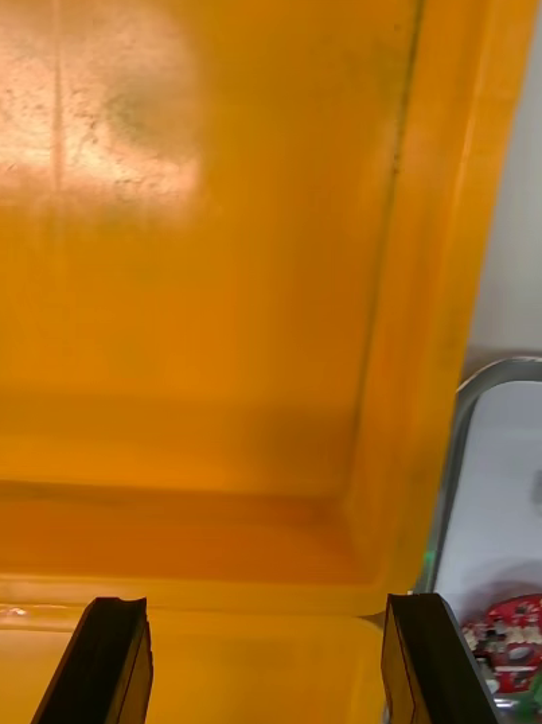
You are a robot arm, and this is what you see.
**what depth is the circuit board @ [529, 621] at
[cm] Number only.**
30.8

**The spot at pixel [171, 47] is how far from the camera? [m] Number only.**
0.225

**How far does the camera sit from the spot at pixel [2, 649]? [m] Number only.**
0.309

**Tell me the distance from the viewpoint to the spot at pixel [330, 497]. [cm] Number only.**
28.7

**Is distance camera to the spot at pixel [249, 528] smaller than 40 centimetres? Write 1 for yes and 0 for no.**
1

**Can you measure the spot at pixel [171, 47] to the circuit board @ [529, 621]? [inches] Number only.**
14.1

